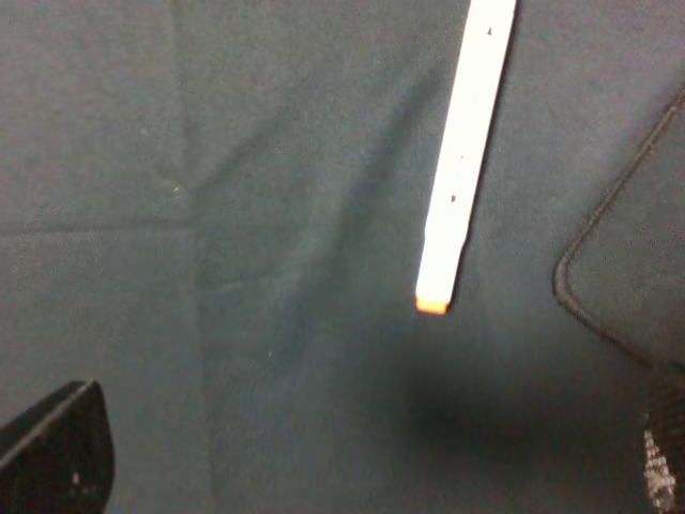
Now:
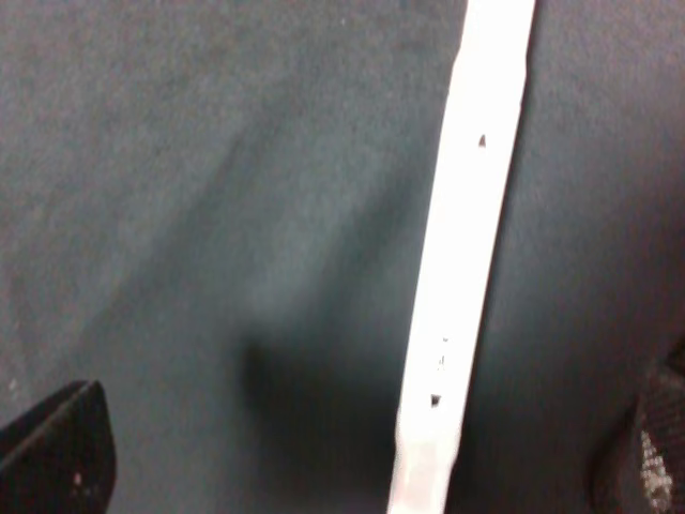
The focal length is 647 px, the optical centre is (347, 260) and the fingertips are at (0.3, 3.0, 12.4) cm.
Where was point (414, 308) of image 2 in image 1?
[441, 148]
